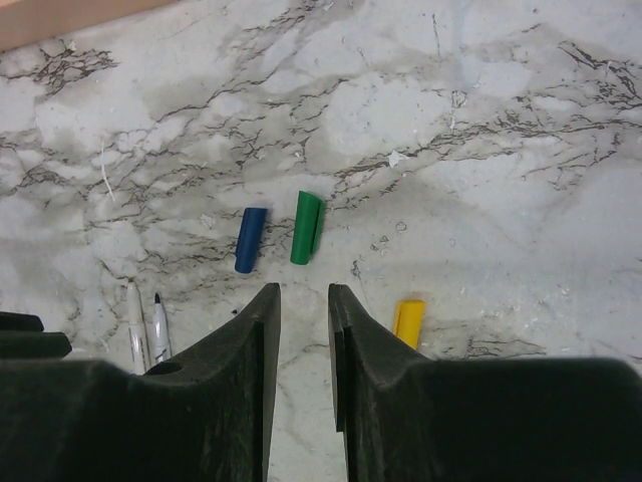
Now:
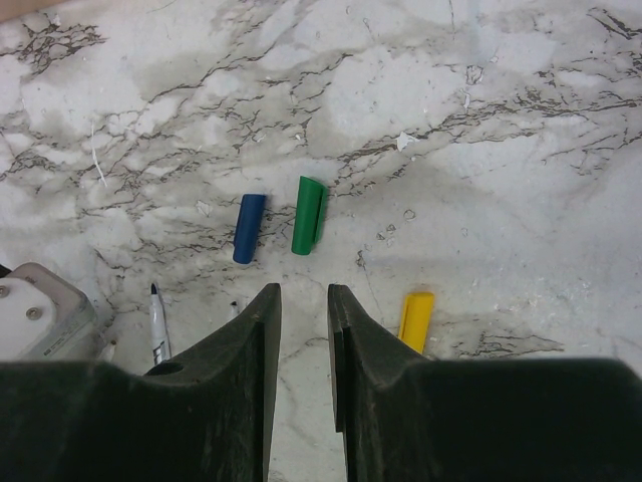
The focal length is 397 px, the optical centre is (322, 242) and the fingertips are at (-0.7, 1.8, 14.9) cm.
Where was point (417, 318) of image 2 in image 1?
[409, 324]
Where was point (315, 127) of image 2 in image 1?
[313, 145]
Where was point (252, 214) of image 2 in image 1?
[253, 226]
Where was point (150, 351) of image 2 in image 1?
[153, 359]
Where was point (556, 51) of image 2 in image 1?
[531, 79]
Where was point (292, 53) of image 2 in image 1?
[292, 78]
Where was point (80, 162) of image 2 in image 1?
[89, 177]
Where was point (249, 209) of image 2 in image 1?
[250, 221]
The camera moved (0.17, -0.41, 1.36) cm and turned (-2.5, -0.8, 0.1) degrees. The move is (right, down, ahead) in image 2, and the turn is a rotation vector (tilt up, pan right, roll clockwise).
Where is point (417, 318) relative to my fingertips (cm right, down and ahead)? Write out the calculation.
In image 1: (409, 324)
Lens distortion: small
Corrected for the turn = (409, 324) rotated by (2.5, 0.8, -0.1) degrees = (414, 306)
Disparity in y = 306 - 318 = -12 px
Pixels from centre = 306 - 242 = 64 px
Depth = (focal length * move down - pixels from centre * move ahead) / disparity = (397 * (-0.41) - 64 * 1.36) / (-12) = (-162.77 - 87.04) / (-12) = -249.81 / (-12) = 20.8 cm
Right of the camera = (x - centre x) * depth / focal length = (417 - 322) * 20.8 / 397 = 5.0 cm
Down from the camera = (y - centre y) * depth / focal length = (318 - 242) * 20.8 / 397 = 4.0 cm
From the fingertips = (right, down, depth) - fingertips = (5.0, 4.0, 20.8) - (-0.7, 1.8, 14.9) = (5.7, 2.2, 5.9) cm
Between the fingers? no
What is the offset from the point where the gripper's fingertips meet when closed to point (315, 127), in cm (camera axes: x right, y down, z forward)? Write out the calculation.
In image 1: (313, 145)
Lens distortion: small
Corrected for the turn = (313, 145) rotated by (2.5, 0.8, -0.1) degrees = (318, 126)
Disparity in x = 318 - 315 = 3 px, too small to triangulate
Estimated depth: about 20.9 cm
Right of the camera = (x - centre x) * depth / focal length = (315 - 322) * 20.9 / 397 = -0.4 cm
Down from the camera = (y - centre y) * depth / focal length = (127 - 242) * 20.9 / 397 = -6.1 cm
From the fingertips = (right, down, depth) - fingertips = (-0.4, -6.1, 20.9) - (-0.7, 1.8, 14.9) = (0.3, -7.9, 6.0) cm
Between the fingers? no
